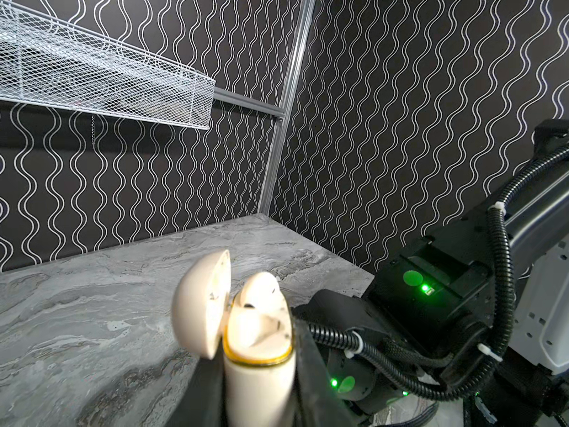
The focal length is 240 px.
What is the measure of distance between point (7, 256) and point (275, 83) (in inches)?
33.87

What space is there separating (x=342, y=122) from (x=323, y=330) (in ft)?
2.56

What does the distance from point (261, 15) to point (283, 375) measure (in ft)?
2.96

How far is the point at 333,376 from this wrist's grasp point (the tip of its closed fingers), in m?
0.10

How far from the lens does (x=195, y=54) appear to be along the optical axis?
0.59 metres

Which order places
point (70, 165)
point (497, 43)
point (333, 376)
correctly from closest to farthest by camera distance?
point (333, 376) < point (70, 165) < point (497, 43)

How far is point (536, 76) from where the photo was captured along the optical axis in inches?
22.12

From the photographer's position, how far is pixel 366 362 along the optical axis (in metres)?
0.18

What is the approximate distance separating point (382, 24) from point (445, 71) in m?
0.23

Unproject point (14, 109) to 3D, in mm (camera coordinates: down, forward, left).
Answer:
(-170, 368, 477)

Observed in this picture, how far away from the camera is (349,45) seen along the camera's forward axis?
781mm

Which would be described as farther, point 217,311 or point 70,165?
point 70,165

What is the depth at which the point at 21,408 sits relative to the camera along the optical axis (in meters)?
0.26

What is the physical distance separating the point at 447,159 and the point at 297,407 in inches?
30.12

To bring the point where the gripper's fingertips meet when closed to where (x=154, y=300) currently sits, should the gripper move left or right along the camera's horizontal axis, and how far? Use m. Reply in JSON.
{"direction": "left", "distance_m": 0.247}

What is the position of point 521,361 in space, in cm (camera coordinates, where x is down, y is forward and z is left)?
(19.5, 38.6, -33.4)

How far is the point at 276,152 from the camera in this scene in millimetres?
989

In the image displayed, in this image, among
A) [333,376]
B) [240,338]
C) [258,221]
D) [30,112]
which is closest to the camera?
[240,338]

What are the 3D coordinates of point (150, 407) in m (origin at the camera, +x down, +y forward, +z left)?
(0.233, 0.306, 0.174)

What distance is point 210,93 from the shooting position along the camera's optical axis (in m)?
0.52

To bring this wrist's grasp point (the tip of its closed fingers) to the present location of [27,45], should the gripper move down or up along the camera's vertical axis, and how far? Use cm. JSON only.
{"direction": "up", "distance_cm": 25.2}

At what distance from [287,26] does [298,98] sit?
9.01 inches

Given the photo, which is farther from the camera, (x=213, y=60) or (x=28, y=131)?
(x=213, y=60)

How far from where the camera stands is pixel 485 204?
0.794 ft

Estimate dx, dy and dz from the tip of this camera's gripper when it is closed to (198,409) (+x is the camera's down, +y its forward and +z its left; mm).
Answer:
(-1, -37, 12)

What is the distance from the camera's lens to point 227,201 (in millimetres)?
880

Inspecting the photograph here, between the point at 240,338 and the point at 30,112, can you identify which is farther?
the point at 30,112
